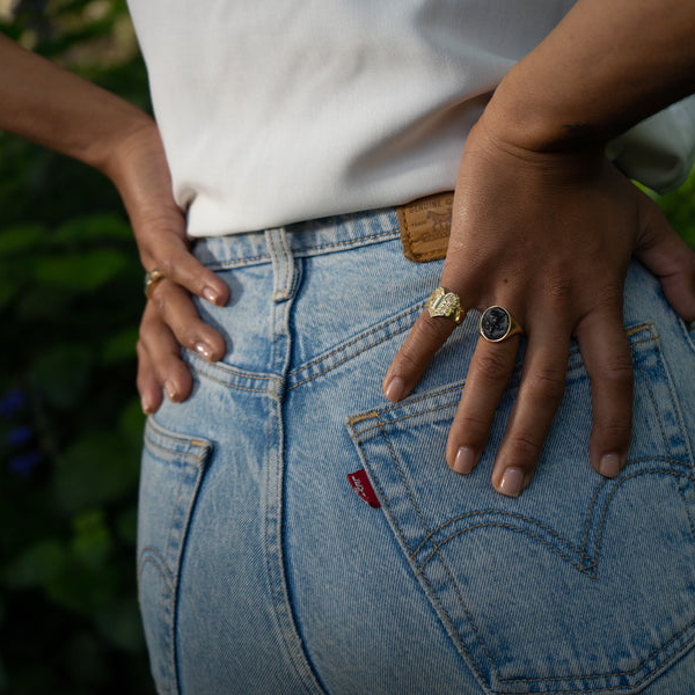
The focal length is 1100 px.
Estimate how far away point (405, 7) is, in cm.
55.7
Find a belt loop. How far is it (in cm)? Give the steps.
Location: (280, 263)
Edges: (278, 227), (285, 300)
Apparent size = sqrt((285 - 278)^2 + (300 - 227)^2) = 73 px
Real size ≈ 4.0 cm
Depth = focal length * real size / apparent size = 1100 * 4.0 / 73 = 60.3 cm
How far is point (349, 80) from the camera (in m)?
0.573
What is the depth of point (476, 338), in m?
0.587
